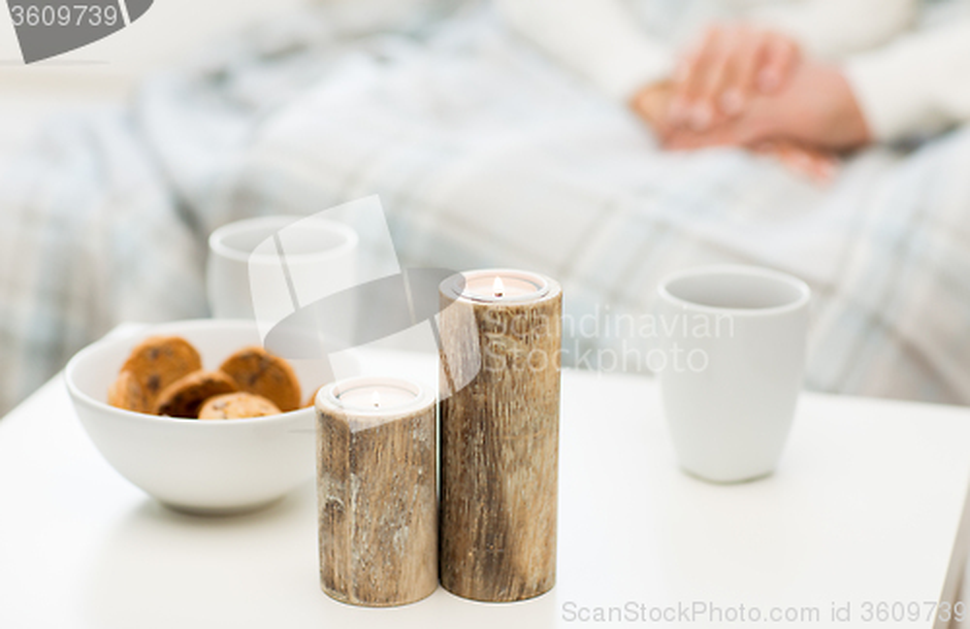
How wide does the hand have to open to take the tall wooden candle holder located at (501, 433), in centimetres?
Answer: About 5.4 cm.
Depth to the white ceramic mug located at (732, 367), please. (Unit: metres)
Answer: About 0.891 m.
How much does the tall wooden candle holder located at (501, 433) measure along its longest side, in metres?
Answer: About 0.159 m.
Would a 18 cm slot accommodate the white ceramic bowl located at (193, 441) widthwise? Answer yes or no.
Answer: Yes.
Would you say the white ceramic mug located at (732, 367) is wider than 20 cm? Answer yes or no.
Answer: No.
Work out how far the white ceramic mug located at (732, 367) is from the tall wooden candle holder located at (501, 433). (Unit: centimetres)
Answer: About 17.9 cm.
